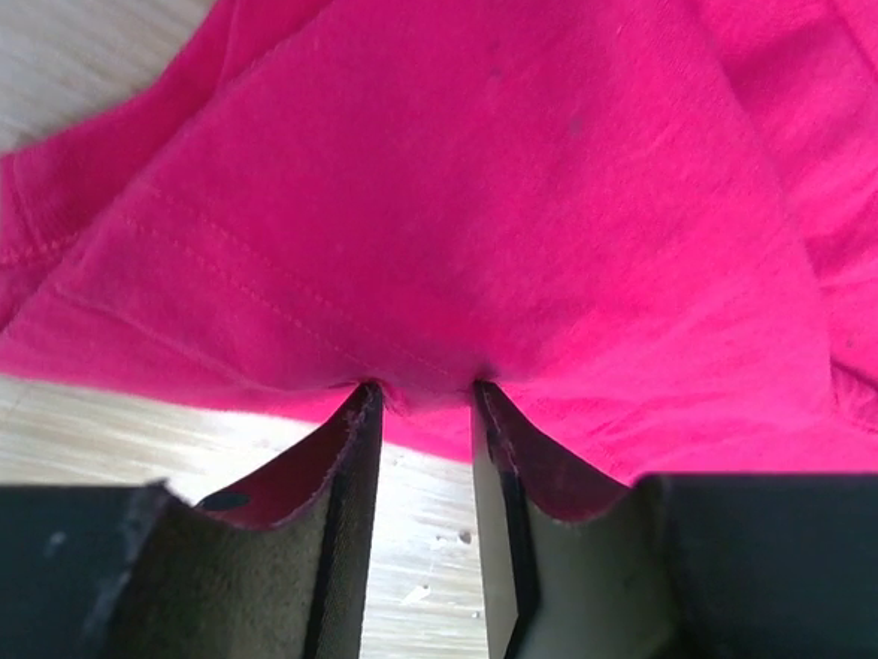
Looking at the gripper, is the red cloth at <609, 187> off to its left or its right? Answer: Right
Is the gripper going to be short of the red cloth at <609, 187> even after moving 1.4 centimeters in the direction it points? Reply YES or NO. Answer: YES
